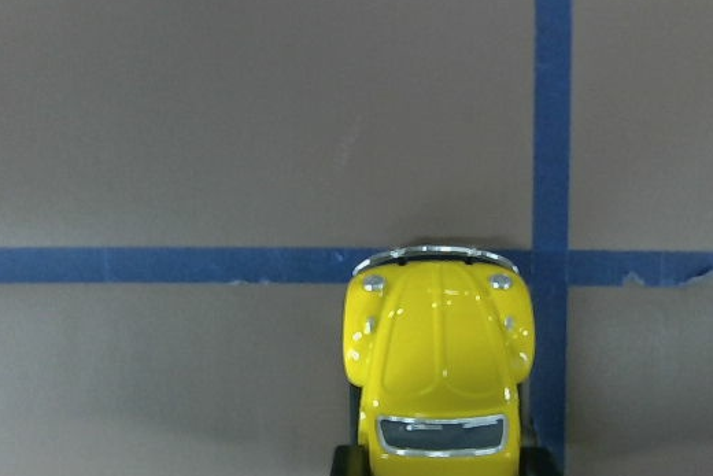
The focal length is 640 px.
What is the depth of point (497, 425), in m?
0.140
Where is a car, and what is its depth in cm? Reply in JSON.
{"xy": [438, 324], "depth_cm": 14.6}
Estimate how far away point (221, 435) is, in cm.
17.9
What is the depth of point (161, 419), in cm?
17.9
